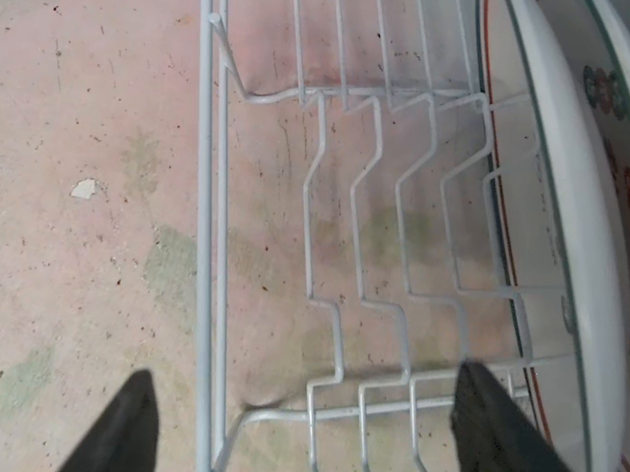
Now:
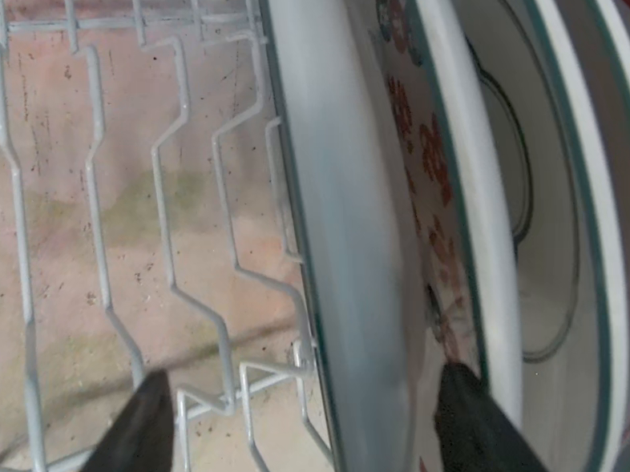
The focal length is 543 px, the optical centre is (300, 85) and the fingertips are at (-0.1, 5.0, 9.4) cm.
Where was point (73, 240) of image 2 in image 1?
[332, 251]
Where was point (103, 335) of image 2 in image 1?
[351, 329]
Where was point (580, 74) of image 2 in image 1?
out of view
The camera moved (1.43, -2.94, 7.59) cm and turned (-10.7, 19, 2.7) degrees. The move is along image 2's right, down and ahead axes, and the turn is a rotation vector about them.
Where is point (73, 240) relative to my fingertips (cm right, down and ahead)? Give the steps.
Match in image 1: (332, 251)
Lens distortion: small
Without the rotation = (332, 251) rotated by (10.7, -19, -2.7) degrees = (156, 150)
Parallax in y = 150 − 240 = -90 px
Pixels from centre = 150 − 85 = 65 px
Depth = (focal length × move down − pixels from centre × move ahead) / parallax = (543 × (-2.94) − 65 × 7.59) / (-90) = (-1596.42 − 493.35) / (-90) = -2089.77 / (-90) = 23.2 cm
Right of the camera ≈ -9.7 cm
Down from the camera ≈ 6.2 cm
From the fingertips = (right, down, depth) − fingertips = (-9.7, 6.2, 23.2) − (-0.1, 5.0, 9.4) = (-9.6, 1.2, 13.8) cm
Would the fingertips close on that exact spot? no
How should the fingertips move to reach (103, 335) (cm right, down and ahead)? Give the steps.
Match in image 1: (351, 329)
Lens distortion: small
Without the rotation = (351, 329) rotated by (10.7, -19, -2.7) degrees = (179, 220)
Parallax in y = 220 − 335 = -115 px
Pixels from centre = 220 − 85 = 135 px
Depth = (focal length × move down − pixels from centre × move ahead) / parallax = (543 × (-2.94) − 135 × 7.59) / (-115) = (-1596.42 − 1024.65) / (-115) = -2621.07 / (-115) = 22.8 cm
Right of the camera ≈ -8.3 cm
Down from the camera ≈ 9.8 cm
From the fingertips = (right, down, depth) − fingertips = (-8.3, 9.8, 22.8) − (-0.1, 5.0, 9.4) = (-8.2, 4.8, 13.4) cm
Would the fingertips close on that exact spot? no
